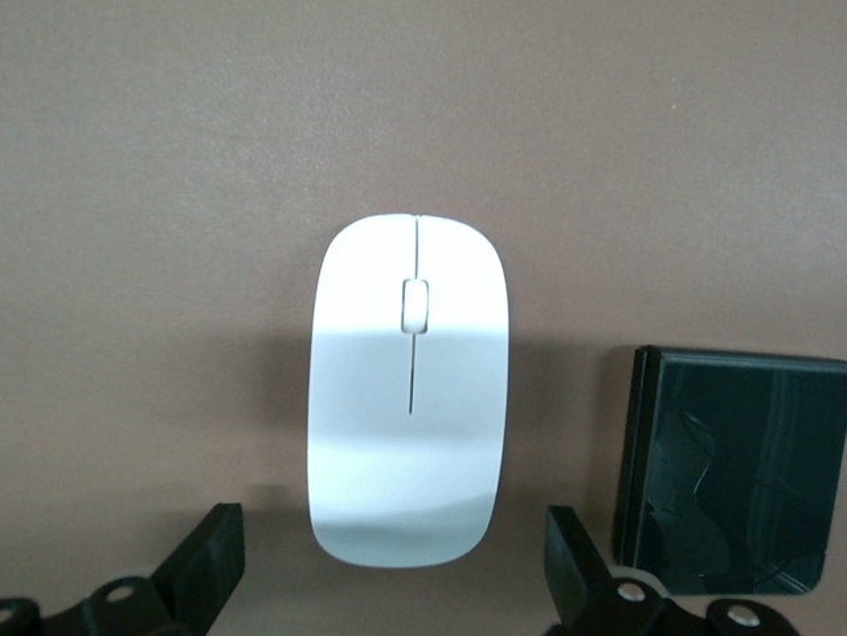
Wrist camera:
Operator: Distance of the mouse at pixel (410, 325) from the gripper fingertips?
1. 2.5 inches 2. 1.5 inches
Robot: 1. 2.5 inches
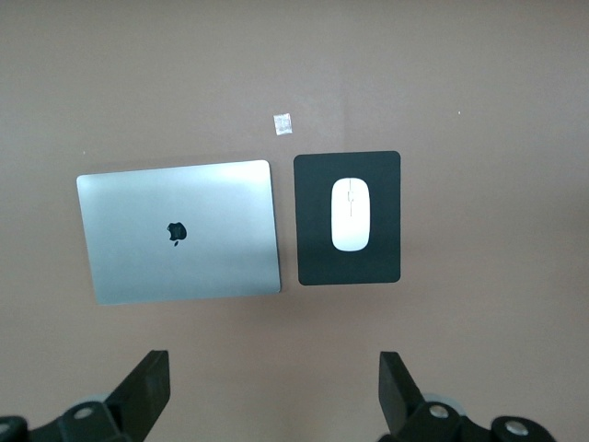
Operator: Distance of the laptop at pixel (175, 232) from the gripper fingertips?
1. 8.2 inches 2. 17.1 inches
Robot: 2. 17.1 inches
